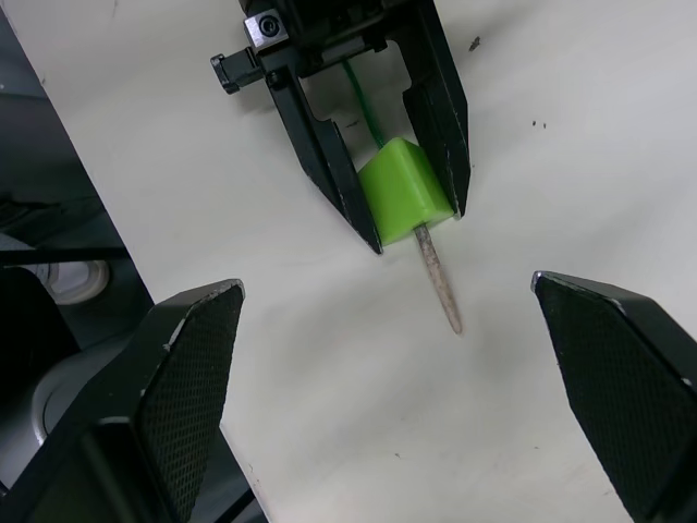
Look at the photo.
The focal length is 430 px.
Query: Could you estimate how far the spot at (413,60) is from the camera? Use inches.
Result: 6 in
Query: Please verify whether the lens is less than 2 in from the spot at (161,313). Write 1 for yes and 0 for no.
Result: 0
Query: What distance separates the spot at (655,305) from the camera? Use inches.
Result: 3 in
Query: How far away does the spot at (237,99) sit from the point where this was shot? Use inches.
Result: 7 in
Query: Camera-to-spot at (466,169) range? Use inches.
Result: 6 in
